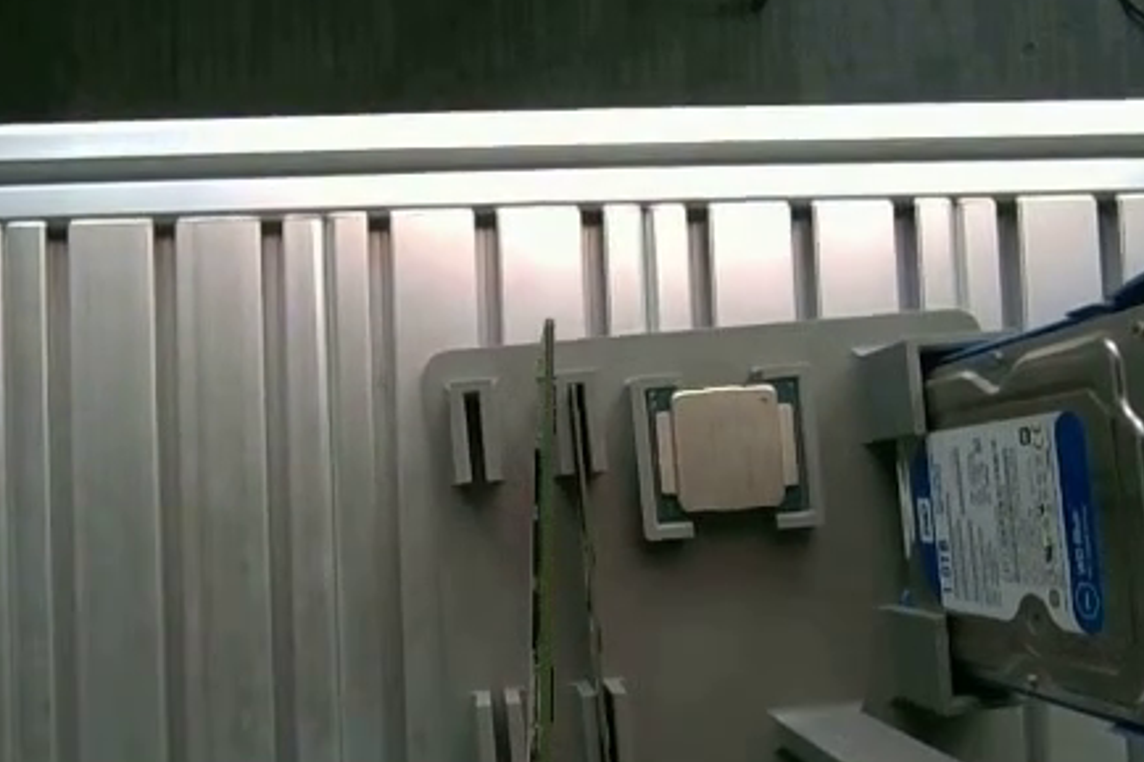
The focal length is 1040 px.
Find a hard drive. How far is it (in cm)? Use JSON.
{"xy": [1087, 544], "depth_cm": 26.6}
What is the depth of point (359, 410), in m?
0.38
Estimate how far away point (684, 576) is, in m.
0.38
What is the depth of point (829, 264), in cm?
39.1
